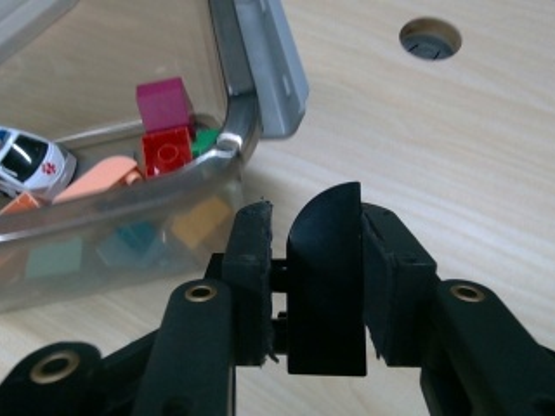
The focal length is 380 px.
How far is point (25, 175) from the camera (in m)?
0.242
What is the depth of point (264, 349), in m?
0.079
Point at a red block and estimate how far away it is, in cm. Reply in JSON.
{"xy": [167, 144], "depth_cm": 25.1}
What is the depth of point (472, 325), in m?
0.062
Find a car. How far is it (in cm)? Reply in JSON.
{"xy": [16, 162], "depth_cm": 24.0}
